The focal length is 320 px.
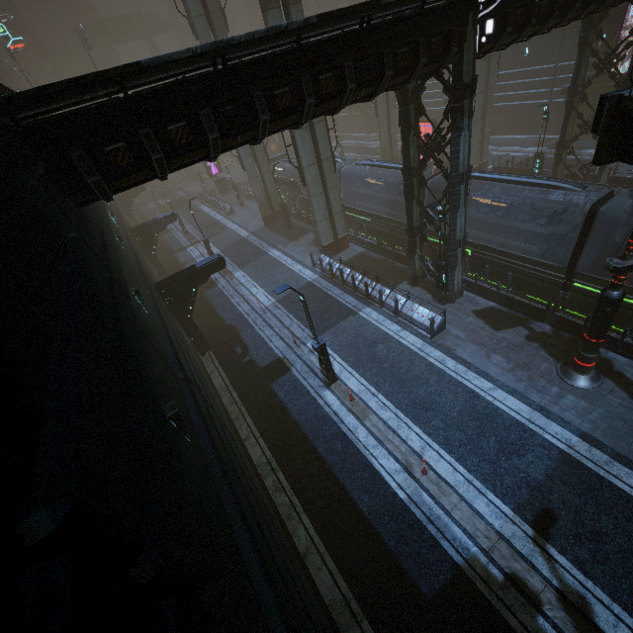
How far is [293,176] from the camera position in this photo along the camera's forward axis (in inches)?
1238

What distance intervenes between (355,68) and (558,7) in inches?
356

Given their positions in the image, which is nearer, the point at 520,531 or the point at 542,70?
the point at 520,531

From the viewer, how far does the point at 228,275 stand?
998 inches

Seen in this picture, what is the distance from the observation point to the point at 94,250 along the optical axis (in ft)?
20.8

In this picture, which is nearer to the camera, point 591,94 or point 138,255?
point 138,255

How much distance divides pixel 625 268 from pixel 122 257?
648 inches

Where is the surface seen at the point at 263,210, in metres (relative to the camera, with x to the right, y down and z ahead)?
(-5.03, -10.10, 30.08)

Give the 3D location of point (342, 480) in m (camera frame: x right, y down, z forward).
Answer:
(0.93, 5.78, 11.18)

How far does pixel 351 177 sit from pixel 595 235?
16.6m

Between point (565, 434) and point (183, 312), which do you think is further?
point (183, 312)

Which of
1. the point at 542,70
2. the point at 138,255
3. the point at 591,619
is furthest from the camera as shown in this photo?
the point at 542,70

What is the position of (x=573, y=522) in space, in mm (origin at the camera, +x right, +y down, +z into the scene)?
(7159, 5752, 8828)

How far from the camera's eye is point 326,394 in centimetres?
1420

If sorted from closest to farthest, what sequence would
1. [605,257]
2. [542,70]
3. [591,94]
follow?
1. [605,257]
2. [591,94]
3. [542,70]

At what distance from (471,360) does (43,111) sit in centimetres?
1516

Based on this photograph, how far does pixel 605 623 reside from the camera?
24.1ft

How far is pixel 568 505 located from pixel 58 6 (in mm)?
124752

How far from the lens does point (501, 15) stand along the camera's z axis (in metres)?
10.1

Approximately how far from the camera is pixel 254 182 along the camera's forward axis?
1124 inches

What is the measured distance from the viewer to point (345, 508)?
34.3 ft

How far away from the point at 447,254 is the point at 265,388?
1082cm

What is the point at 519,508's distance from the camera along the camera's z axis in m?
9.35
